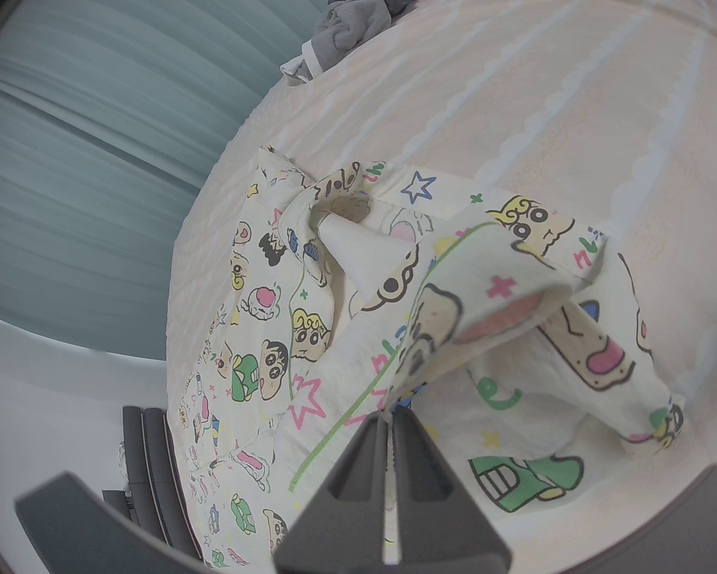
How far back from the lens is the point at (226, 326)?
about 27.5 centimeters
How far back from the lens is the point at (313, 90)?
about 36.3 centimeters
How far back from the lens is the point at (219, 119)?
about 100.3 centimeters
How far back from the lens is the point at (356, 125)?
about 23.5 centimeters
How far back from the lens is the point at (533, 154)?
about 10.6 centimeters
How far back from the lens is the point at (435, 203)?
about 13.7 centimeters
